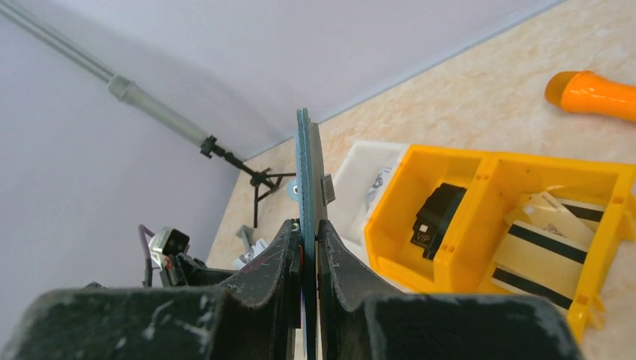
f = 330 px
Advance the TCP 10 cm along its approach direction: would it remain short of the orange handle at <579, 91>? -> Yes
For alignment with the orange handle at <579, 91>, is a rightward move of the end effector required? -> Yes
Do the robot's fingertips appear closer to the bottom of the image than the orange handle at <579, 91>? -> Yes
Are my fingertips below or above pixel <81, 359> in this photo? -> Above
